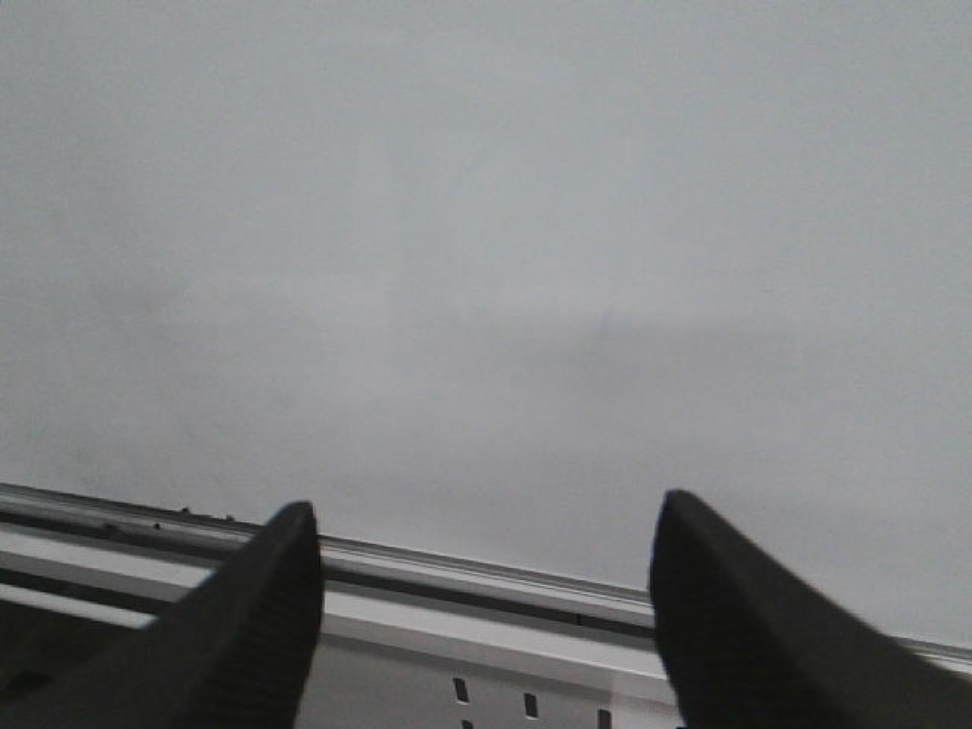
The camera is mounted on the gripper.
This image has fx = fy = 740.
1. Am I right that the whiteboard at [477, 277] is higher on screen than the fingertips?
Yes.
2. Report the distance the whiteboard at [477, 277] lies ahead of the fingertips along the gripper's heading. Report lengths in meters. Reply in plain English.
0.152m in the pointing direction.
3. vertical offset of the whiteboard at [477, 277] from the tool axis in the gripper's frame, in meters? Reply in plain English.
0.004m up in the tool frame.
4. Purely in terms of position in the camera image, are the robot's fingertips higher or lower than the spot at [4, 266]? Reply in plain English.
The robot's fingertips are lower in the camera image.
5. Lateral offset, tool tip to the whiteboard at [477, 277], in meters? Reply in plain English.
0.003m left to line up with the whiteboard at [477, 277].
